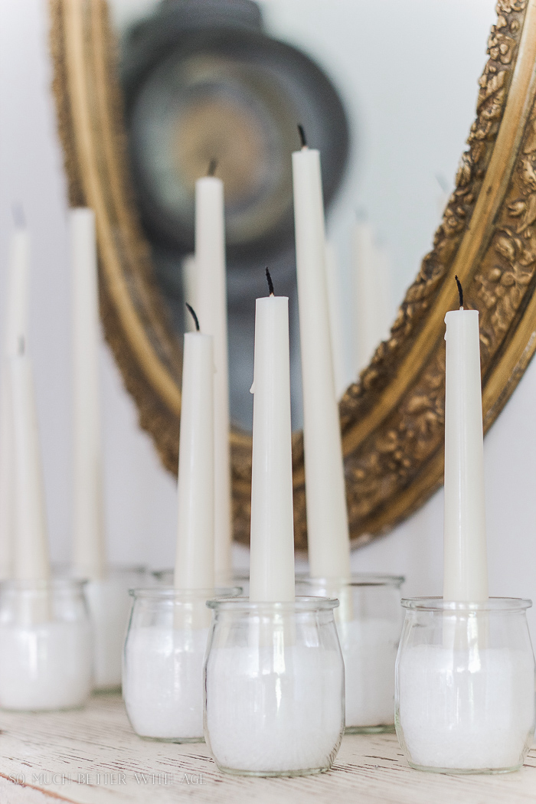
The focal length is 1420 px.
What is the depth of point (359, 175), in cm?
91.6
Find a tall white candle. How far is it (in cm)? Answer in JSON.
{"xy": [318, 379], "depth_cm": 79.8}
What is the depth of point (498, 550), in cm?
80.6
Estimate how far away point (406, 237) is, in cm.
87.9
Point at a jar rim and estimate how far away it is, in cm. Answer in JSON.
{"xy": [274, 606], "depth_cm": 68.0}
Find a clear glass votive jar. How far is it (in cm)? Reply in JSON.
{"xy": [273, 687], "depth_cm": 66.7}
